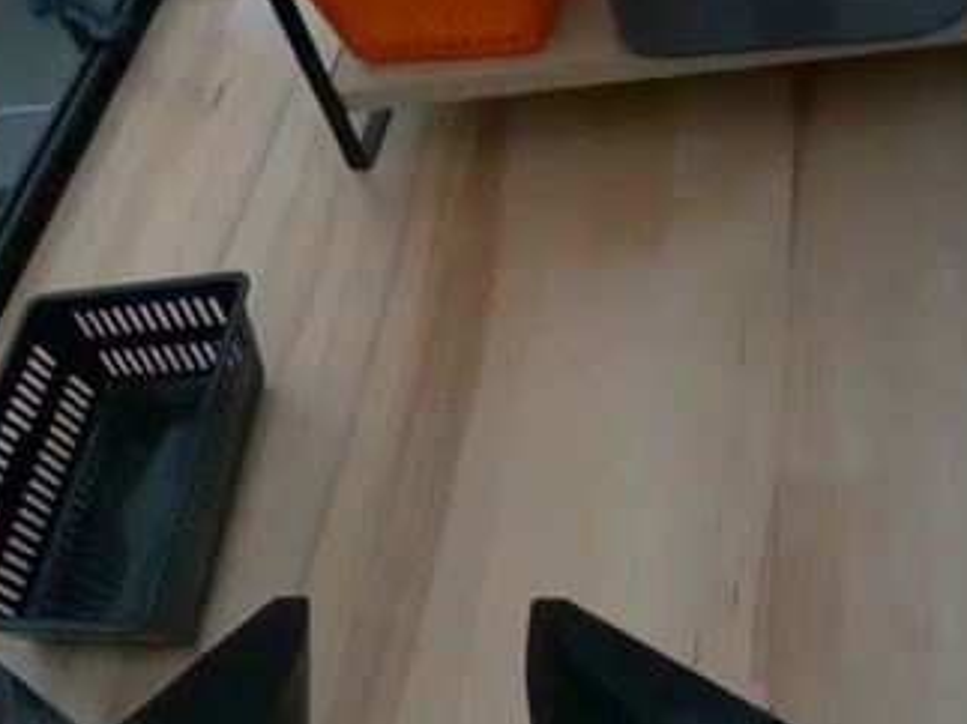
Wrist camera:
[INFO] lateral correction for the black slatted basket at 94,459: left
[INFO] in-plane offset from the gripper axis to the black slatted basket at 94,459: left: 13 cm, then down: 9 cm
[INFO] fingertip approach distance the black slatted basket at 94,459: 33 cm
